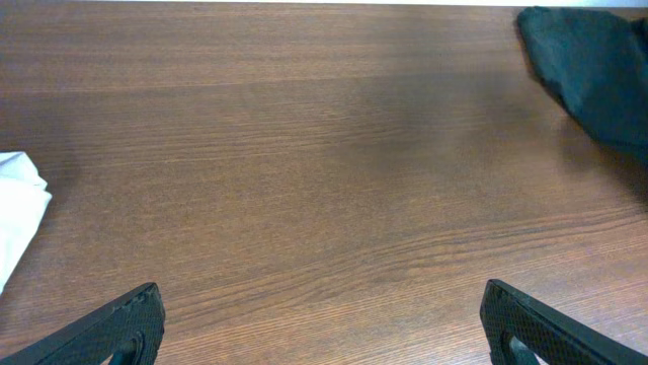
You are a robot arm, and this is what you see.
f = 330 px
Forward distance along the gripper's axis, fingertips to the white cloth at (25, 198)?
6.9 in.
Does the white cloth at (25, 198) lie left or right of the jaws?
The answer is left.
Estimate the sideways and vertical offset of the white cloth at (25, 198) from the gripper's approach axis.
Move 10.2 in to the left and 2.5 in down.
